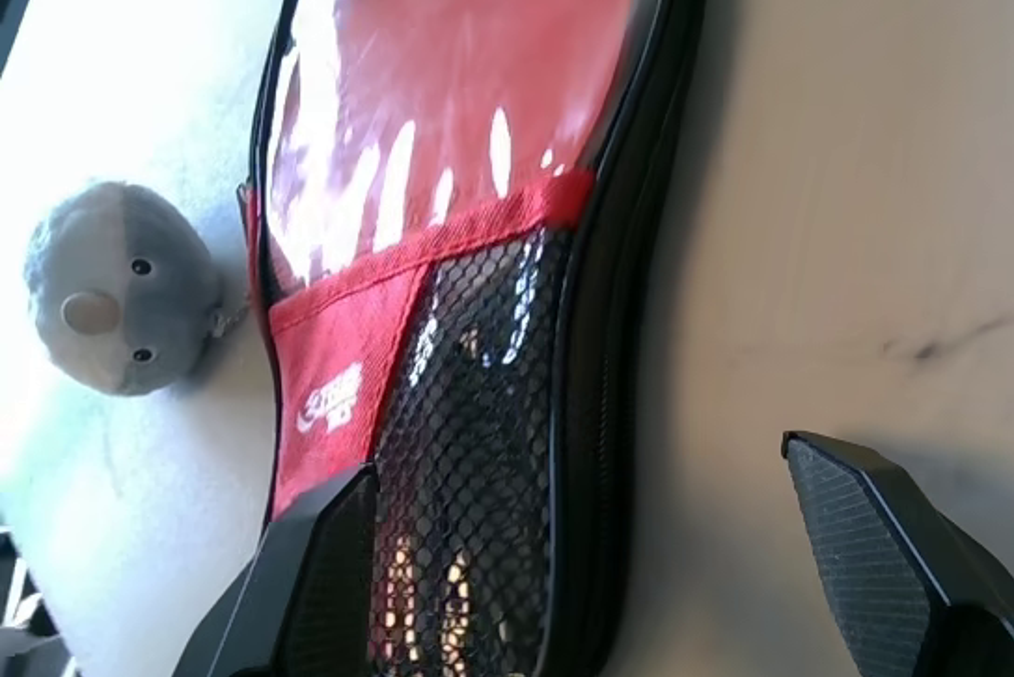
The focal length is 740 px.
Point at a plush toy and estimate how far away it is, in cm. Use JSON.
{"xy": [125, 291], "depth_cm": 23.2}
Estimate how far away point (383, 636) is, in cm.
17.0
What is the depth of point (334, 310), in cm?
21.3
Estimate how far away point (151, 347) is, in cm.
24.4
